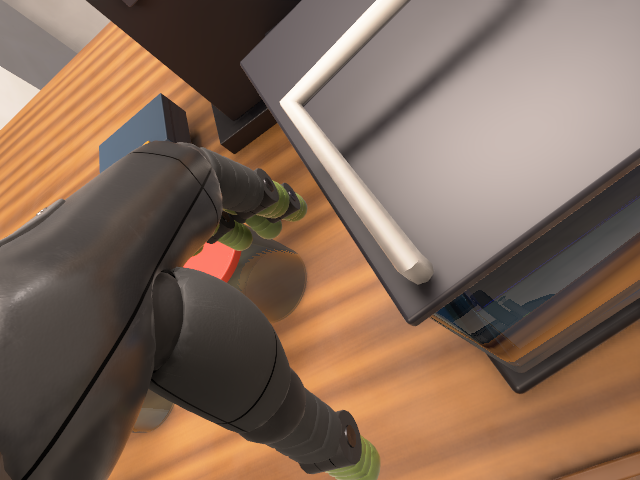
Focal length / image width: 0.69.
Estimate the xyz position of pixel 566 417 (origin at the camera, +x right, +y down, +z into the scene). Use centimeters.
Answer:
(17.9, 12.9, 32.5)

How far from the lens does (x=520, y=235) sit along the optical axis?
0.148 metres

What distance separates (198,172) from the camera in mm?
127

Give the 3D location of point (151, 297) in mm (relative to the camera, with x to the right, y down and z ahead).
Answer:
(-34, 12, 90)

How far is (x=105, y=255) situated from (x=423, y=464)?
35.5 centimetres

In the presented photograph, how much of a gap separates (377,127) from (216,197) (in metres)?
0.094

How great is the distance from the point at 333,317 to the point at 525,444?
200 mm

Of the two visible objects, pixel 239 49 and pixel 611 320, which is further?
pixel 239 49

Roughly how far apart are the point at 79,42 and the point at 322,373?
298.7cm

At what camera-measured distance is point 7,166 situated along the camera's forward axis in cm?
107.7

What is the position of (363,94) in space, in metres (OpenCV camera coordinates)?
(0.020, -0.068, 0.207)

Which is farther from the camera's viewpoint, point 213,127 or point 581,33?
point 213,127

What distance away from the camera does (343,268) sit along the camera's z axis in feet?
1.543

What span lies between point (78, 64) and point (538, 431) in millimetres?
1181

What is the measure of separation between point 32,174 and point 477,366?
1010 mm

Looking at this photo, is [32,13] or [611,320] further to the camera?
[32,13]

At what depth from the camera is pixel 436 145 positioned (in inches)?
6.96

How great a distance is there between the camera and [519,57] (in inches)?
6.73

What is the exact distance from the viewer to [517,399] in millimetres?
345

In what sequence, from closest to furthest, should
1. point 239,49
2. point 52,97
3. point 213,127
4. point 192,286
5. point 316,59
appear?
point 192,286, point 316,59, point 239,49, point 213,127, point 52,97

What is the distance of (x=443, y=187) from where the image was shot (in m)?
0.169

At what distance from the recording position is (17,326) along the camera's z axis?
0.068 m

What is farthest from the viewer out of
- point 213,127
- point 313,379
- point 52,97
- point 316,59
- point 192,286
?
point 52,97
